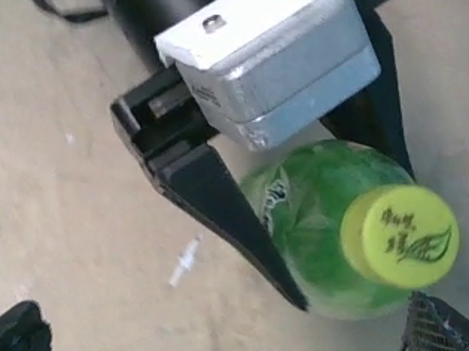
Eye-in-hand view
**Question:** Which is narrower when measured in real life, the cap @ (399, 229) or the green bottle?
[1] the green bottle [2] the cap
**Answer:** 2

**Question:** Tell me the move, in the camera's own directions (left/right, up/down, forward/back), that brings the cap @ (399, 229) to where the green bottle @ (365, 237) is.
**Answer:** 0.010m to the left; 0.002m down; 0.001m back.

